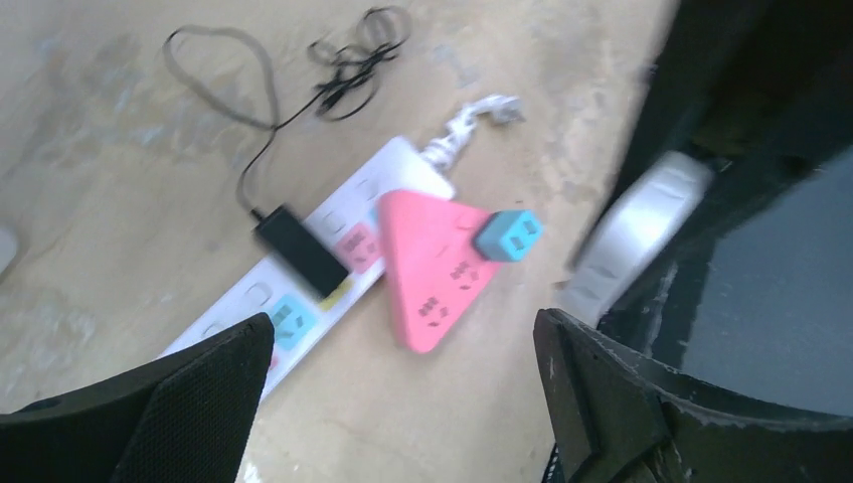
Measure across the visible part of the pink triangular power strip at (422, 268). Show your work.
Actual span: about 8.7 cm
Endpoints: (387, 275), (485, 258)
Span in pixels = sqrt((485 - 387)^2 + (275 - 258)^2) = 99 px
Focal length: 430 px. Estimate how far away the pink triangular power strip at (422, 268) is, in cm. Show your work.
Depth = focal length * actual span / span in pixels = 430 * 8.7 / 99 = 37.8 cm
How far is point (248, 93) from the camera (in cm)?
38.9
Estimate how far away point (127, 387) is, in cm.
7.9
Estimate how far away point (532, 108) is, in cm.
48.0
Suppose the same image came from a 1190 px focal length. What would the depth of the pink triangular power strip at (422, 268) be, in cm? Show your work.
Depth = focal length * actual span / span in pixels = 1190 * 8.7 / 99 = 104.6 cm
